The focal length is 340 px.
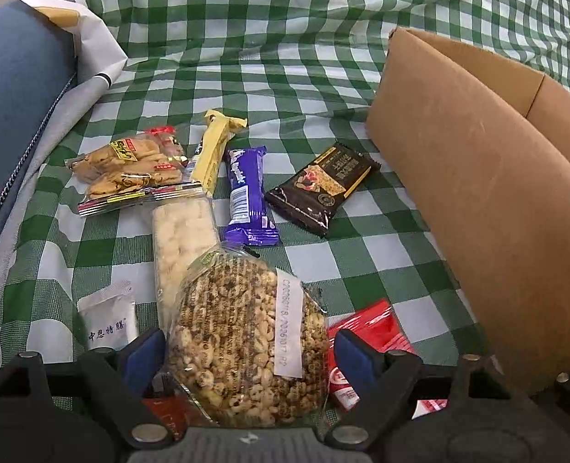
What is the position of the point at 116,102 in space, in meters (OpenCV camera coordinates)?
(-0.196, -0.157, 0.349)

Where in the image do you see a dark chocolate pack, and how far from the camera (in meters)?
[322, 187], 0.279 meters

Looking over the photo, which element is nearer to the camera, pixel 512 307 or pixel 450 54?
pixel 512 307

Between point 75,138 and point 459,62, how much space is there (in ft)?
1.418

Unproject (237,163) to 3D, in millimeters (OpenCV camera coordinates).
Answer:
(-39, -57, 279)

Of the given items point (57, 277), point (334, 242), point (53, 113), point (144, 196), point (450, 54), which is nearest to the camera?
point (57, 277)

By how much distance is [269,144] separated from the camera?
0.335 m

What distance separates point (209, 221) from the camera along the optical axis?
0.218 meters

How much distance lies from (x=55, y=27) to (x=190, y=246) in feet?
1.149

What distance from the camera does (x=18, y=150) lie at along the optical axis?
22.9 cm

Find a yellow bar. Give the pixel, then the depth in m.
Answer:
(211,153), 0.270 m

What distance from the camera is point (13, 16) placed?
0.229 metres

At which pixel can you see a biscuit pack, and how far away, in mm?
(127, 171), 228 mm

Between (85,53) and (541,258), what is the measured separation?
48.2 cm

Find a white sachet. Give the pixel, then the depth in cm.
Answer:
(109, 317), 17.9 cm

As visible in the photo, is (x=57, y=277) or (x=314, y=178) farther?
(x=314, y=178)

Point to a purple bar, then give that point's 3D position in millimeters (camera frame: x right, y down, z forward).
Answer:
[246, 193], at (-28, -28, 249)

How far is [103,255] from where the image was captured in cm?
21.7

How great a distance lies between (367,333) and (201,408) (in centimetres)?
11.5

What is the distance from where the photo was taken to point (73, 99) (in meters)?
0.293

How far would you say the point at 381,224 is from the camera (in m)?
0.278

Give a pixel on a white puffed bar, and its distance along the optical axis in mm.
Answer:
[182, 243], 200 mm

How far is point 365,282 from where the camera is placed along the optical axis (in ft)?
0.770
